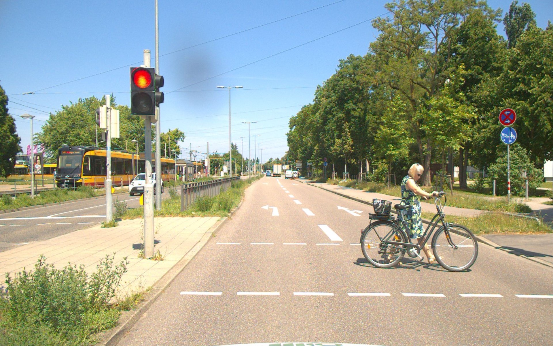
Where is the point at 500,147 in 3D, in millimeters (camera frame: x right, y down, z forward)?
(13607, -1329, 28891)

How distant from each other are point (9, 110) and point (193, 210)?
74.0 m

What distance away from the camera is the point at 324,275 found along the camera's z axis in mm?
6878

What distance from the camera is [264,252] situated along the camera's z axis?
882cm

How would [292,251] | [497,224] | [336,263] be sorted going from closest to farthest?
[336,263] < [292,251] < [497,224]

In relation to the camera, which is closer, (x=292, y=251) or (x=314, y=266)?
(x=314, y=266)

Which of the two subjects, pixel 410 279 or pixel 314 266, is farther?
pixel 314 266

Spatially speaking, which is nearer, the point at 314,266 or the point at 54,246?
the point at 314,266

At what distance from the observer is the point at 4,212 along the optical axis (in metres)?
19.1

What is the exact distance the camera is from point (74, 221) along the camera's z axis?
15.0 metres

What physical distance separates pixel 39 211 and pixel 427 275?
1821 centimetres

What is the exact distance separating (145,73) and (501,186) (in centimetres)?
2461

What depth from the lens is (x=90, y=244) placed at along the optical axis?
9001 mm

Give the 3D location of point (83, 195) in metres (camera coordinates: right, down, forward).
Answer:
(-11.75, 1.41, 27.61)

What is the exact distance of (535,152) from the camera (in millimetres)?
29349

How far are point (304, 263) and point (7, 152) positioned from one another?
73143 millimetres

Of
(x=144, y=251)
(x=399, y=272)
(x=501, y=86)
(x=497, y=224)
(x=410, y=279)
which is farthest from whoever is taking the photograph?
(x=501, y=86)

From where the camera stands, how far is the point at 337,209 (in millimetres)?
18887

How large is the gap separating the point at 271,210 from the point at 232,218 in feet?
11.6

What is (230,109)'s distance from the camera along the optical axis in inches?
1648

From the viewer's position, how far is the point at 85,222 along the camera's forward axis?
14776mm

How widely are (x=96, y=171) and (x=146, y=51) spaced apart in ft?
110

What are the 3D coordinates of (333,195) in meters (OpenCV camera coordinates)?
(3.51, 1.59, 30.88)
